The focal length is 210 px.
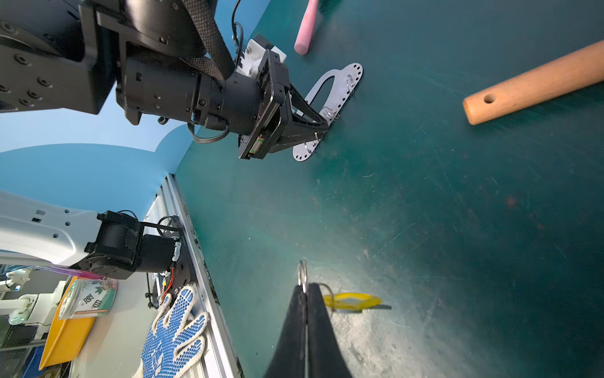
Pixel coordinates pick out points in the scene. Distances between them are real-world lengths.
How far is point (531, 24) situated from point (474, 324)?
0.23m

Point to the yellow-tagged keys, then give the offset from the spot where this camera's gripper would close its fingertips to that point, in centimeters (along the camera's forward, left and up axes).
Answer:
(351, 301), offset (10.1, -4.4, -6.0)

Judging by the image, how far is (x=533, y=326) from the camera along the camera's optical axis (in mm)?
126

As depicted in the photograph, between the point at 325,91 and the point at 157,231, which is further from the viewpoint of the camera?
the point at 157,231

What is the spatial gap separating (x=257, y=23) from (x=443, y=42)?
1.855ft

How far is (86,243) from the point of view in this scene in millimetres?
297

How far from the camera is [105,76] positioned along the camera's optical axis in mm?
148

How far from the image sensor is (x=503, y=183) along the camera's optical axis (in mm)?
156

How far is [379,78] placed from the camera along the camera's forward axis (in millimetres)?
263

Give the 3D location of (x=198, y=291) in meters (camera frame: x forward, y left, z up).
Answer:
(0.352, 0.177, -0.185)

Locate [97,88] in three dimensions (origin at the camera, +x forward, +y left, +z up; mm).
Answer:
(144, 141, 54)

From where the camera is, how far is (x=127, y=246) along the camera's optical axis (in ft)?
1.12

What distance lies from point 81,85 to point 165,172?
596mm

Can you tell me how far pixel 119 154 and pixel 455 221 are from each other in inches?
29.69

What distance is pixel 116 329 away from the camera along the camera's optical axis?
50.0cm

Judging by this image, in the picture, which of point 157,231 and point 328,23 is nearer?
point 328,23

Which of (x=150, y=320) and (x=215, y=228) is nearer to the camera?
(x=215, y=228)

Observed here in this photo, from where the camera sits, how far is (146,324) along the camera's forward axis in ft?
1.37
